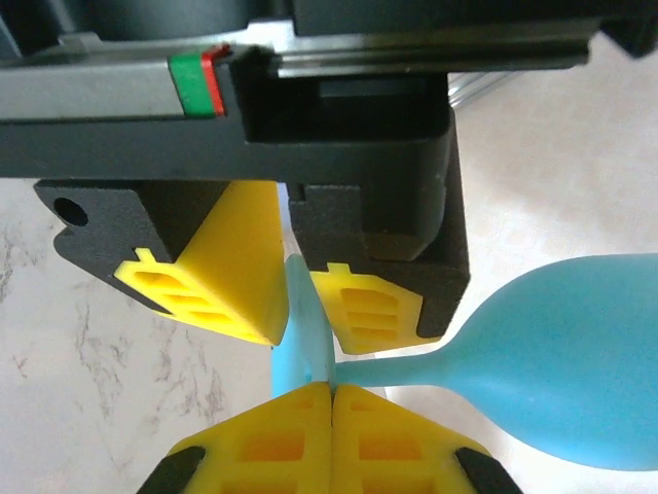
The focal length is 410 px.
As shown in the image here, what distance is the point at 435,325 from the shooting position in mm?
80

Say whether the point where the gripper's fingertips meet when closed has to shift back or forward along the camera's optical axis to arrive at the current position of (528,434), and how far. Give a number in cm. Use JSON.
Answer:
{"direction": "forward", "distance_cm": 3.8}

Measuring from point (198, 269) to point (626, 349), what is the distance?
0.12 m

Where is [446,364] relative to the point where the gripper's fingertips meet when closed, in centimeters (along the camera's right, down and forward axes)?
(3.9, 0.2, 4.2)

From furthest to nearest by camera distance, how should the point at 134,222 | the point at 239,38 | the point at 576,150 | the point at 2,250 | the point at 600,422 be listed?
the point at 576,150
the point at 2,250
the point at 600,422
the point at 134,222
the point at 239,38

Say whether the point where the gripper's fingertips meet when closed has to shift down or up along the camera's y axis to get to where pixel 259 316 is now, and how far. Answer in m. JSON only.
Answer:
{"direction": "up", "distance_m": 0.019}

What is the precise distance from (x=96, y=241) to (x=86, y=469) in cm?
25.6

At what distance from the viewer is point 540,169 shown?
56.5 cm

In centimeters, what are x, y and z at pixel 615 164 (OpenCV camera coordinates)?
(36.8, -11.1, 51.4)

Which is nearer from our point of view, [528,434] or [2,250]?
[528,434]

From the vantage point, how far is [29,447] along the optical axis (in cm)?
23.5

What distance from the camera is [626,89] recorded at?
0.53m

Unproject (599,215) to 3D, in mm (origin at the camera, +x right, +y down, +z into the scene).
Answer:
(347, -44, 513)

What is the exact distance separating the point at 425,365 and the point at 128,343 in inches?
10.27

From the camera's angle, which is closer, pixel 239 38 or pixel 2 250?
pixel 239 38

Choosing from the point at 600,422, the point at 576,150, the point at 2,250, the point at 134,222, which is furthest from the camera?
the point at 576,150

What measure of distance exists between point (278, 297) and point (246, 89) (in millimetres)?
83

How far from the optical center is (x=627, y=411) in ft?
0.39

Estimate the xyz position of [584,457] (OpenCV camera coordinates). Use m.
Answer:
(0.081, 0.066, 0.127)

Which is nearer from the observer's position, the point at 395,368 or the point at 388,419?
the point at 388,419

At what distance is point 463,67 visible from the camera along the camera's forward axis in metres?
0.04

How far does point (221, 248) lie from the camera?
3.47 inches

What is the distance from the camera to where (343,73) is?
43 millimetres

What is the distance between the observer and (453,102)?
648 millimetres

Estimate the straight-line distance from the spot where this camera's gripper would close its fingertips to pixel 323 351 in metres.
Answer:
0.01

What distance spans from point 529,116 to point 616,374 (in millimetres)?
566
